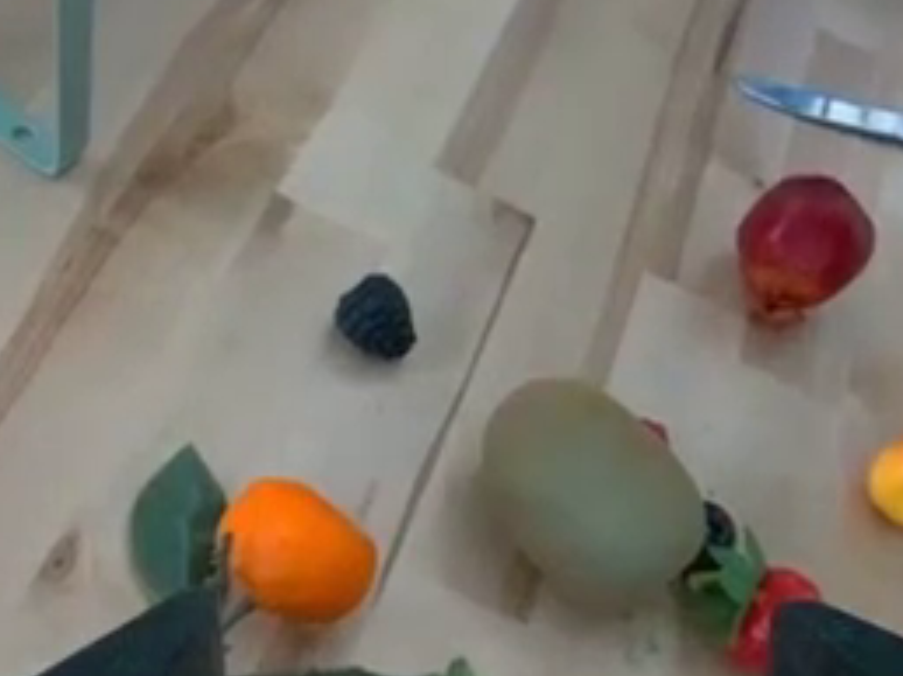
(1) Pulling a string tight with the kiwi located at (586, 485) as the anchor and the red apple located at (803, 229) as the far end, which way does it stretch in the image, right or left?
Solution: Right
(2) Would the left-right distance between the kiwi located at (586, 485) and the leaf located at (183, 499) start shrinking if the kiwi located at (586, 485) rolled toward the right of the picture?
Solution: No
(3) Suppose each object is pasted where the other one was. Is the red apple located at (803, 229) now to the right or left of the leaf located at (183, 499)?
Solution: Left
(4) Moving the orange located at (299, 541) the greatest distance sideways to touch a side border, which border, left or right, would it touch?
Solution: Right
(5) If a scanner read this picture from top to bottom, which of the red apple located at (803, 229) or the kiwi located at (586, 485) would get scanned last?
Solution: The kiwi
